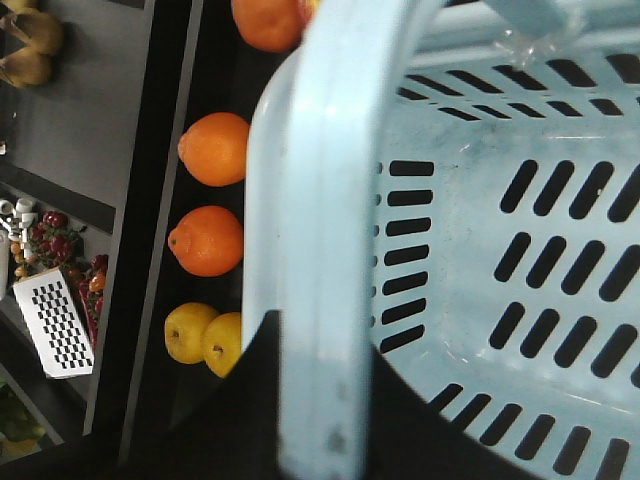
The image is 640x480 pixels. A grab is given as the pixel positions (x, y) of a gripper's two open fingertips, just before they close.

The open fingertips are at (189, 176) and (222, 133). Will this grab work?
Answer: Yes

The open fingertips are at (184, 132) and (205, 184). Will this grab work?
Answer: Yes

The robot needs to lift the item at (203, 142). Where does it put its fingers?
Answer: [[199, 185], [205, 113]]

